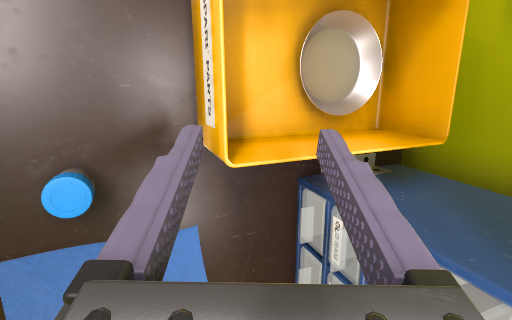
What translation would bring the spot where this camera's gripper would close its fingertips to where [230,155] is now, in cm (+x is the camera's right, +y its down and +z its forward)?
(-2.2, 0.8, 5.5)

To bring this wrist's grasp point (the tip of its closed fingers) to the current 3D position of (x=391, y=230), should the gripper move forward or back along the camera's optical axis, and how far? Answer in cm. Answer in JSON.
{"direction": "back", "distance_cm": 7.6}

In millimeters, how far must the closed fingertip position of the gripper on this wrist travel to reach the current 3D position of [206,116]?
79

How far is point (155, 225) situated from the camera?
91 mm

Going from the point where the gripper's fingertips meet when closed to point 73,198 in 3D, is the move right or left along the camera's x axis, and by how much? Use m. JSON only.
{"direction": "left", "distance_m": 0.139}

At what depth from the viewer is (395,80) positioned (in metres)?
0.321

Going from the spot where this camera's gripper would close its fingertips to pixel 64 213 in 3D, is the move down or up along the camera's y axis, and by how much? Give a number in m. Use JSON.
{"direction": "down", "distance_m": 0.051}

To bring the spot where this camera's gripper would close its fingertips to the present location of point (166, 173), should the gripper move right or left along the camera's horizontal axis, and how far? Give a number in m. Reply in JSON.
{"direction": "left", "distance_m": 0.038}

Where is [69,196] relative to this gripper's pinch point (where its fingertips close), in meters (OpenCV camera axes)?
(-0.141, 0.038, 0.047)

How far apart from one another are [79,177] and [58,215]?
0.031 meters

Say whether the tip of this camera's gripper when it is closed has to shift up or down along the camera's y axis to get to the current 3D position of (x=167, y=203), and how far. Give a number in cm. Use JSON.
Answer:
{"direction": "down", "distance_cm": 2.6}

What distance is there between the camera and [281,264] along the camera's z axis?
348mm

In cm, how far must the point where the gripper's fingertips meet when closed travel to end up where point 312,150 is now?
8.3

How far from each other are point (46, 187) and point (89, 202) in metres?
0.030

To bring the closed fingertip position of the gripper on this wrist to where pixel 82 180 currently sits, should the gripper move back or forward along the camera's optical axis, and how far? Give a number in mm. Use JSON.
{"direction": "forward", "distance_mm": 50}

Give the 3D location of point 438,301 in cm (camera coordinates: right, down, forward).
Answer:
(3.7, 2.9, 5.9)

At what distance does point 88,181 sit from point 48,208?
0.031 meters

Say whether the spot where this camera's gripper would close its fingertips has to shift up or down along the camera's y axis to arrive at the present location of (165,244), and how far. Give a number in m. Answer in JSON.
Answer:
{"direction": "down", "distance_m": 0.039}

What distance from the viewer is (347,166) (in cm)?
12.7

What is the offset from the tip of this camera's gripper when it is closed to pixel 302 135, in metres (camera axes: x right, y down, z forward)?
(0.047, -0.015, 0.143)
